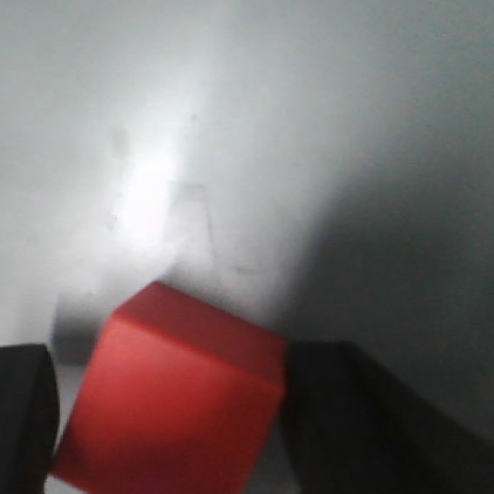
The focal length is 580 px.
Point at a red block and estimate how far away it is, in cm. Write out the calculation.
Location: (182, 393)
Edge pixels: (87, 373), (259, 450)
Apparent span = sqrt((259 - 87)**2 + (450 - 373)**2) = 188 px
Real span ~ 3.4 cm
Depth = focal length * real span / apparent span = 580 * 3.4 / 188 = 10.5 cm
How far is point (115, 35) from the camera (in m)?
0.151
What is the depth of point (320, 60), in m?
0.139
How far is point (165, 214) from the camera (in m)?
0.152
